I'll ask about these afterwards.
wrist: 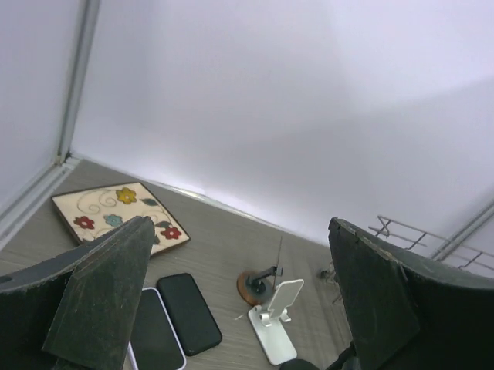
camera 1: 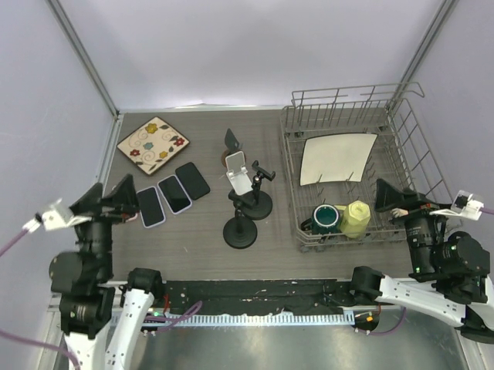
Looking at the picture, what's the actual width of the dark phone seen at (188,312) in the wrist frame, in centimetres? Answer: From the image, the width of the dark phone seen at (188,312) in the wrist frame is estimated at 7.1 centimetres.
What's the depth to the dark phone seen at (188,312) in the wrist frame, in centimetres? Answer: The dark phone seen at (188,312) in the wrist frame has a depth from the camera of 52.8 centimetres.
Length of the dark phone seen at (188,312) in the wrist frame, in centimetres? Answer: The length of the dark phone seen at (188,312) in the wrist frame is about 14.7 centimetres.
